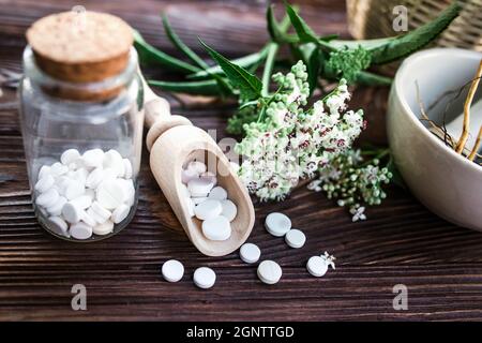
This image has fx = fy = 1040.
How far is it from the white flower cluster @ (296, 136) over to the cork stopper @ (80, 49)? A rough figure will do. Tell me briefly.
Answer:
9 cm
If I'm looking through this camera, how far away is the white flower cluster @ (296, 136)? A rough figure will do. Answer in a sentence.
Answer:
That's 40 cm.
How much is the distance from the wooden scoop @ (171, 161) to the glass jar @ (81, 136)? A rough figure will do. Tell me briefly.
Answer:
Best guess: 5 cm.
What depth does the camera see the cork stopper at? A rough figure will do. Tell me briefly.
Answer:
Roughly 34 cm.
In this picture, how far from the camera is the wooden scoop? A rough figure will do. Answer in a sentence.
Answer:
The wooden scoop sits about 39 cm away.
Can you tell how far the glass jar is from the camera? A rough figure will do. Answer in a sentence.
Answer:
That's 42 cm.
Estimate how far from the lens the spot at pixel (137, 259) is. A rough figure will do. Answer in a sentence.
Answer:
The camera is 39 cm from the spot at pixel (137, 259).
What distance is the spot at pixel (221, 188) from the camera at? A rough figure will do. Tell me briefly.
Answer:
Depth: 41 cm.
